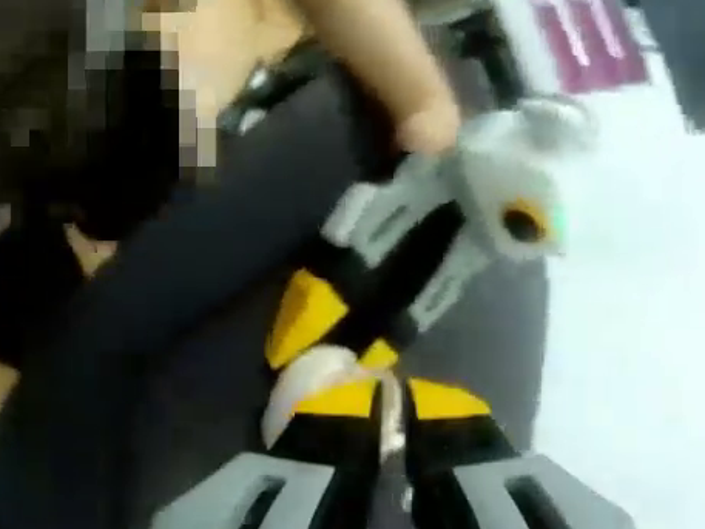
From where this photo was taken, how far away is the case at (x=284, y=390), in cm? Around 13.7cm.
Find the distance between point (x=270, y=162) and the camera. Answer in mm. Around 167mm.
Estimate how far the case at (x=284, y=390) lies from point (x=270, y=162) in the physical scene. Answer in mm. Around 115mm.
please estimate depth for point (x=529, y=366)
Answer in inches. Around 20.6in.
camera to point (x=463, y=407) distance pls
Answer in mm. Around 85mm.
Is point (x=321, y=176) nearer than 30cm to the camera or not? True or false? True.
